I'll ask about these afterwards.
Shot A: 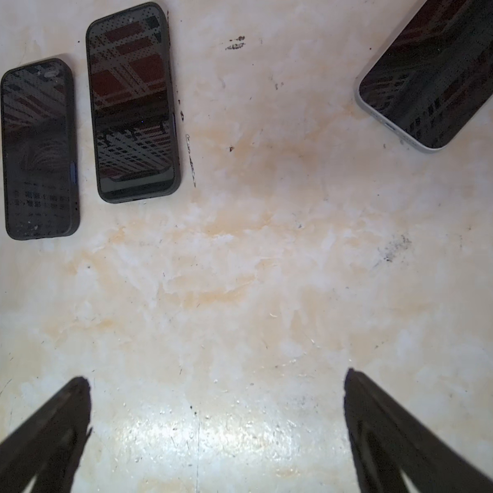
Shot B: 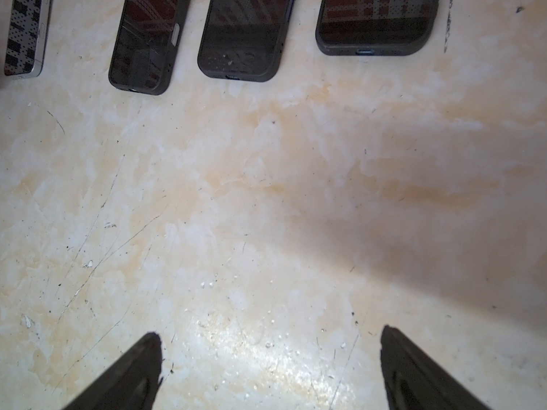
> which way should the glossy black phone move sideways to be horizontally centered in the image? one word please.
left
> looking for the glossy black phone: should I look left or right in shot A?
left
